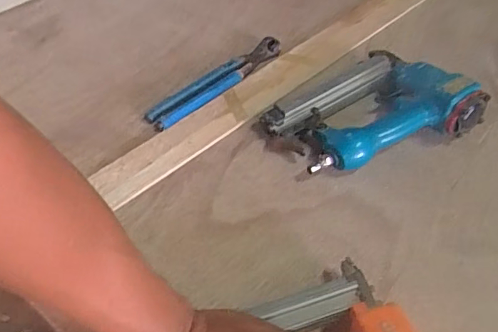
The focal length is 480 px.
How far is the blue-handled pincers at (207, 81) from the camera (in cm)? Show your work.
Opposite edges: (148, 124), (279, 40)
Actual size ≈ 20.6 cm
Size in the image = √((279 − 148)² + (124 − 40)²) = 156 px
Distance from the camera = focal length × actual size ÷ size in the image = 480 × 20.6 ÷ 156 = 63.4 cm
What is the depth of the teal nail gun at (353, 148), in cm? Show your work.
Opposite edges: (270, 139), (466, 77)
Actual size ≈ 25.1 cm
Size in the image = √((466 − 270)² + (139 − 77)²) = 206 px
Distance from the camera = focal length × actual size ÷ size in the image = 480 × 25.1 ÷ 206 = 58.5 cm
